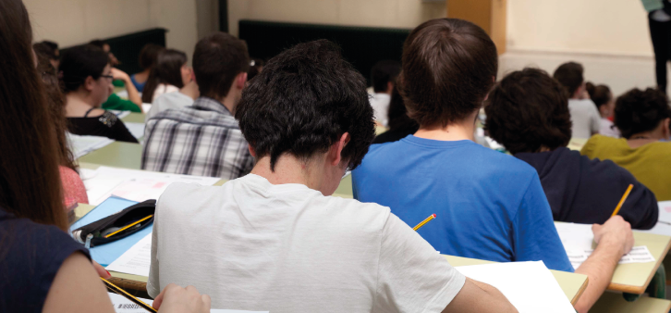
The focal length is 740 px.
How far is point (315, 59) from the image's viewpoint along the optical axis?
1.35 meters

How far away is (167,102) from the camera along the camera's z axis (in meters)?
3.70

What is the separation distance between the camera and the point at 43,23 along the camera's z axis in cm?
621

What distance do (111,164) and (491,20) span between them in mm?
5688

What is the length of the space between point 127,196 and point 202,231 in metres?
1.21

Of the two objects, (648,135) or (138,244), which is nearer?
(138,244)

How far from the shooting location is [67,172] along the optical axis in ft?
6.85

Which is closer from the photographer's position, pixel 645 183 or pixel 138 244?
pixel 138 244

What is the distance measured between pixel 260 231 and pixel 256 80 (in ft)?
1.09

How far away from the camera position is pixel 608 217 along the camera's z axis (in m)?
2.24

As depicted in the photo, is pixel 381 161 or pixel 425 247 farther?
pixel 381 161

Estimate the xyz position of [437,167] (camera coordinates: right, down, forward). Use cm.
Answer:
(22, 2, 165)

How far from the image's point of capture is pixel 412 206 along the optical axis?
5.49 feet

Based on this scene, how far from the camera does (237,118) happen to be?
1371 mm

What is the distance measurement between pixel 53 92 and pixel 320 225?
4.91 feet

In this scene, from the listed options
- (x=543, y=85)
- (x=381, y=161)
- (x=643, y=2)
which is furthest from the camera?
(x=643, y=2)

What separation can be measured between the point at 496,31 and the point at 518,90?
19.9ft

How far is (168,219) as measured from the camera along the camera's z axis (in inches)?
48.1

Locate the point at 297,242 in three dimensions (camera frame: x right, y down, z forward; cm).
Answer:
(-6, 13, 115)

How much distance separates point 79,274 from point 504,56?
313 inches

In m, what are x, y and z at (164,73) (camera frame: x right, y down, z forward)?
(-1.11, -0.54, 4.79)

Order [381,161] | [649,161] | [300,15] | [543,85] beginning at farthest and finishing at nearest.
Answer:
1. [300,15]
2. [649,161]
3. [543,85]
4. [381,161]

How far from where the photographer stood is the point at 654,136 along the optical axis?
3060 mm
